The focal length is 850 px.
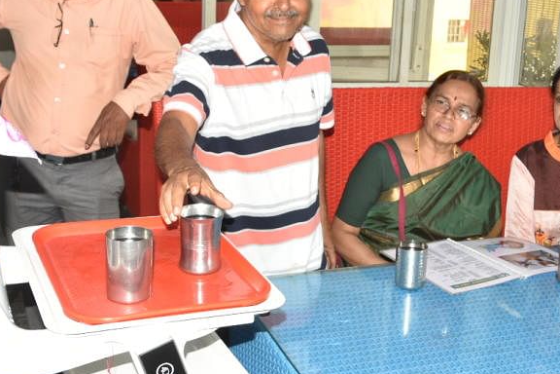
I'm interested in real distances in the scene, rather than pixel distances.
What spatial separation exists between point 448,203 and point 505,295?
0.56 meters

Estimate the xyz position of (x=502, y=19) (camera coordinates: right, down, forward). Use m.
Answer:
(1.16, -0.87, 4.38)

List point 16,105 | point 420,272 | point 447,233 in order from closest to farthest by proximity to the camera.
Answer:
1. point 420,272
2. point 447,233
3. point 16,105

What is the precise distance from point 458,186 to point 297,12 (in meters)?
0.82

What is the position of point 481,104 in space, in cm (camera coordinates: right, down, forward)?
(61, -25, 256)

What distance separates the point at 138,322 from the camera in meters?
1.33

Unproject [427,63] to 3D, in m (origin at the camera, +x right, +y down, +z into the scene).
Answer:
(0.84, -0.70, 4.79)

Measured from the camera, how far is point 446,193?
2.57 metres

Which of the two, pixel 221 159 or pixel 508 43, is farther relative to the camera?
pixel 508 43

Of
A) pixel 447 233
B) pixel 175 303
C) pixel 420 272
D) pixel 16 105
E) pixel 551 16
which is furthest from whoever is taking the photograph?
pixel 551 16

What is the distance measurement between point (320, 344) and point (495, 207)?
1.09 meters

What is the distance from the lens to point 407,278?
206 cm

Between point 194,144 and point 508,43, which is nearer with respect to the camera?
point 194,144

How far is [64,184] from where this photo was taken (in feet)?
9.80

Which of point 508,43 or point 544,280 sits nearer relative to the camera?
point 544,280

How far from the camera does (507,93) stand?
314 cm

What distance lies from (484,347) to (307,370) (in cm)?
39

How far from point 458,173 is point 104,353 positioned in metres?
1.50

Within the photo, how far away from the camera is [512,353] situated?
1758 mm

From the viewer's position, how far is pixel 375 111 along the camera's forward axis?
296 centimetres

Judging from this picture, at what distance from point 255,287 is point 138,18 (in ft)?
6.03

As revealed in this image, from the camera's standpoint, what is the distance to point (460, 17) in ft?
15.0

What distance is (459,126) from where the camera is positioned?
2513mm
